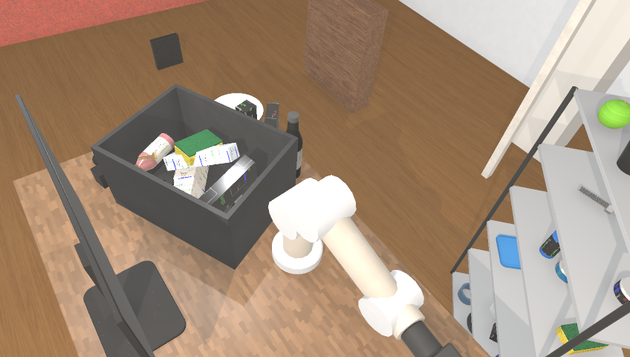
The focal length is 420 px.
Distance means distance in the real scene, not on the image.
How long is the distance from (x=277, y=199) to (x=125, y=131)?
456mm

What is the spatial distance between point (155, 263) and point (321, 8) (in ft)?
6.937

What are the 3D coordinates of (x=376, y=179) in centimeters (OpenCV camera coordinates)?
(36.7, 0.7, 250.2)

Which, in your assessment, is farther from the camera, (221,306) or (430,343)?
(221,306)

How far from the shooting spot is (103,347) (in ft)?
2.970

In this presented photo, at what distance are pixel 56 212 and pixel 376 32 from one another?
1.953m

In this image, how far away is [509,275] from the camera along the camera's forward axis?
5.263ft

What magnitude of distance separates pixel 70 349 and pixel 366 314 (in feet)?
4.788

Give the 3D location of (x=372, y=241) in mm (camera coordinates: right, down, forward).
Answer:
(158, 172, 1145)

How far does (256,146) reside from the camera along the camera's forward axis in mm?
1165

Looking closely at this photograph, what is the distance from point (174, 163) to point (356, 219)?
52.1 cm

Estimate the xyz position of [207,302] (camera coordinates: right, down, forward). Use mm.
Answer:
(-256, 295, 998)

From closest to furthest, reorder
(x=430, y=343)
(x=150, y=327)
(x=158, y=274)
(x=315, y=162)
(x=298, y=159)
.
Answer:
(x=430, y=343)
(x=150, y=327)
(x=158, y=274)
(x=298, y=159)
(x=315, y=162)

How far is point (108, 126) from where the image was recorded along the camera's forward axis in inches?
103.44

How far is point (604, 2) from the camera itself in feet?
6.718

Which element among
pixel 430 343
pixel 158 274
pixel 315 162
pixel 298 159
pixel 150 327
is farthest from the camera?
pixel 315 162

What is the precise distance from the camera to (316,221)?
2.678 ft

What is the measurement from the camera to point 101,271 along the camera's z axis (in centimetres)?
55.0

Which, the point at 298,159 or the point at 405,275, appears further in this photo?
the point at 298,159

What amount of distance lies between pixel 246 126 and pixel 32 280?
151.6 cm

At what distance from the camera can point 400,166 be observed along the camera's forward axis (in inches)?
101.95

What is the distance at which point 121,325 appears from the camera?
50.8 cm

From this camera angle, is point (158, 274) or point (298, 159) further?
point (298, 159)
